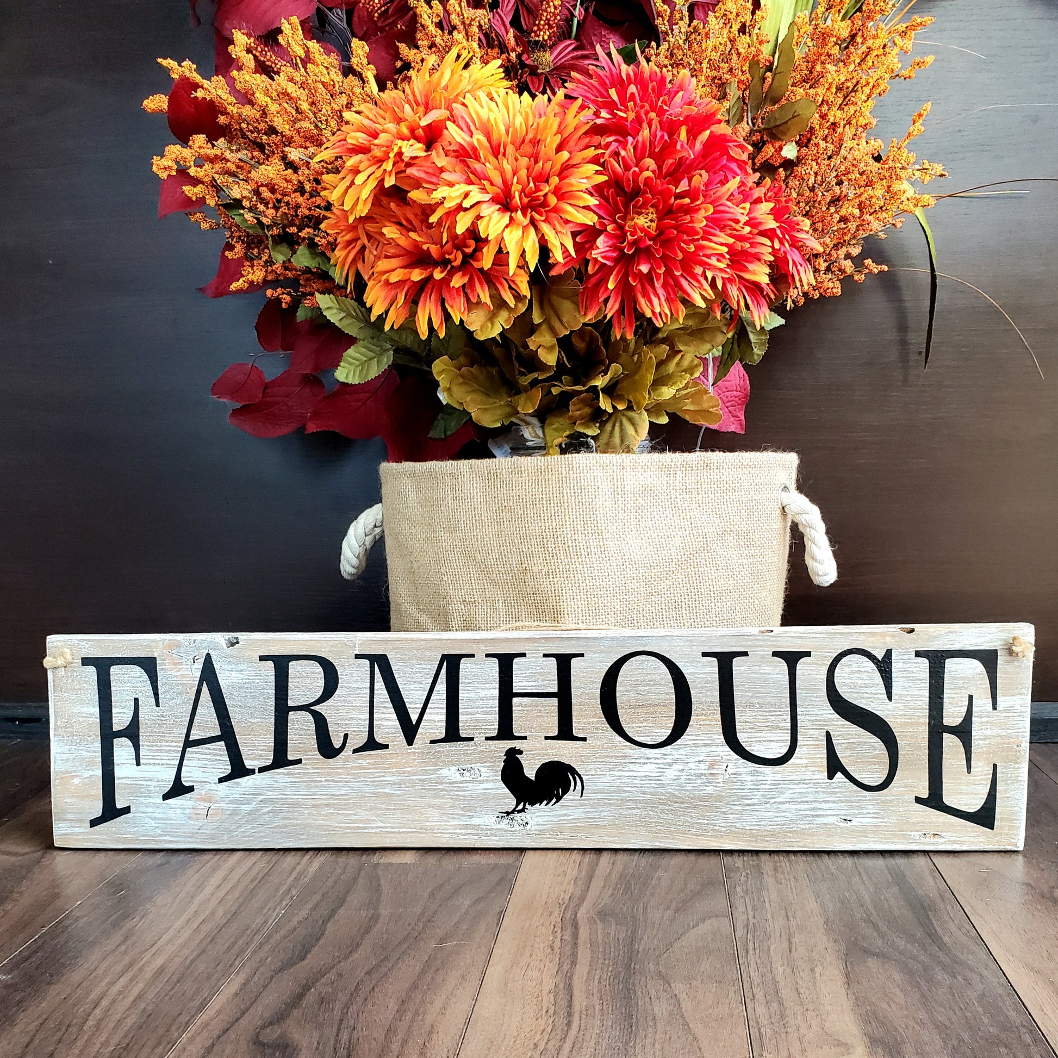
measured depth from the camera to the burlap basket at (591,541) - 81.0 centimetres
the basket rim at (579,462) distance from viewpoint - 80.5 centimetres
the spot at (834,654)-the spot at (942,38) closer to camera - the spot at (834,654)
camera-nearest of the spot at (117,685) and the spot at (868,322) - the spot at (117,685)
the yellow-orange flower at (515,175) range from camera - 73.1 centimetres
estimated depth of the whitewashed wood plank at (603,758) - 80.2 centimetres
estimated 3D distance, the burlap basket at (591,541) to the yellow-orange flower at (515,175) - 24.6 centimetres
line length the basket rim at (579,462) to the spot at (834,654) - 21.4 centimetres
